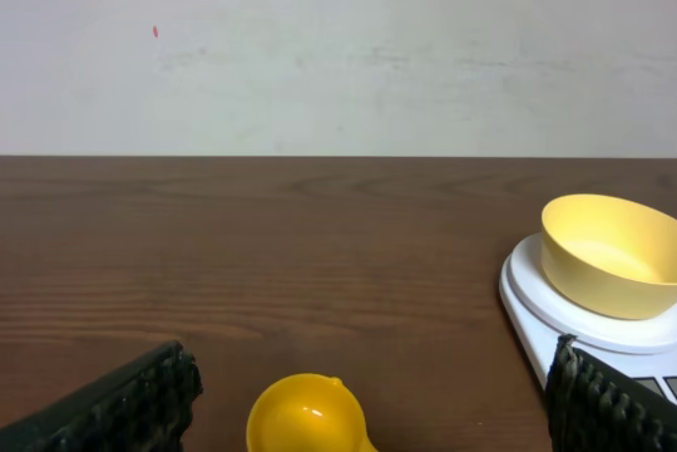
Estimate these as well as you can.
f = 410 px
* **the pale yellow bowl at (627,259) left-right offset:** right 212 millimetres
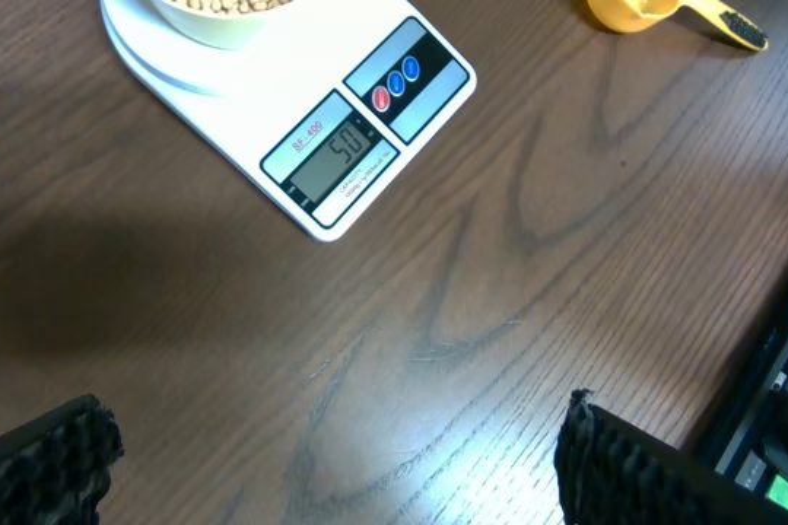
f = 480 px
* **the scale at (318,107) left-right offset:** left 13 millimetres
